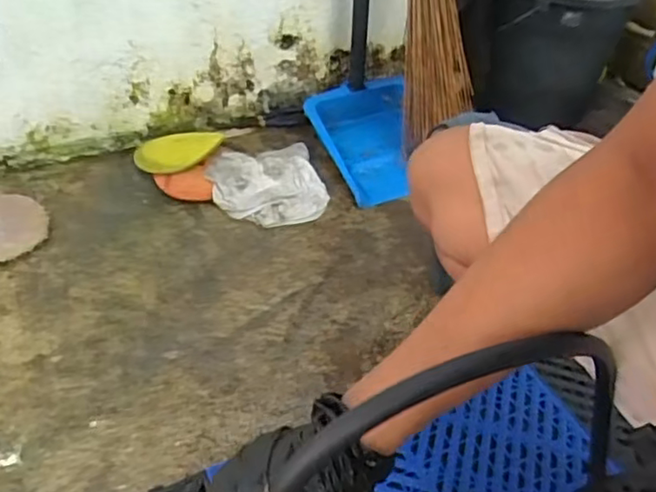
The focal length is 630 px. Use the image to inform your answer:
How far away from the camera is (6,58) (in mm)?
916

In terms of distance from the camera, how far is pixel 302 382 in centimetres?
75.6

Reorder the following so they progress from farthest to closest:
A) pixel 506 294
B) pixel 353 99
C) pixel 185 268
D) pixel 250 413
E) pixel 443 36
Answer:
pixel 353 99 > pixel 443 36 > pixel 185 268 > pixel 250 413 > pixel 506 294

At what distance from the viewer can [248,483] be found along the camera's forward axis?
351 mm

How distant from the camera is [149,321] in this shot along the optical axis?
2.676 feet

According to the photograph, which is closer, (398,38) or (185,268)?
(185,268)

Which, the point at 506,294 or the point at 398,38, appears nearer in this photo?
the point at 506,294

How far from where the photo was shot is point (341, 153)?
1.070 meters

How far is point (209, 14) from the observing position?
99.3 cm

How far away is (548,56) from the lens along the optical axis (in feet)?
3.457

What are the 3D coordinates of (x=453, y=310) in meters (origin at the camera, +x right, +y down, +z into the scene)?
(0.075, 0.038, 0.368)

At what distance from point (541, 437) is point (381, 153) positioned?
1.829 ft

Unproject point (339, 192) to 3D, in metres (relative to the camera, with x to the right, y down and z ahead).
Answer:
(0.019, -0.086, 1.015)

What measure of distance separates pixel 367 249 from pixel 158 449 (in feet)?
1.306

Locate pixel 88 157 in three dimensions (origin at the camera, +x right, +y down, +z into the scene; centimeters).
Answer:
(-38.6, -14.3, 104.2)

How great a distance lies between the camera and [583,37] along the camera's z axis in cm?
100.5

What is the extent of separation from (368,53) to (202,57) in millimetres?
319

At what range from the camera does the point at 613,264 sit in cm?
34.3

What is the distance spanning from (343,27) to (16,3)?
1.686 ft

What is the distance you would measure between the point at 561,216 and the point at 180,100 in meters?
0.840

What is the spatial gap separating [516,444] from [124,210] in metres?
0.646

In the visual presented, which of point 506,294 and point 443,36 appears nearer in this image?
point 506,294

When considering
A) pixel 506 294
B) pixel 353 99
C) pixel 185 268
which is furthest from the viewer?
pixel 353 99
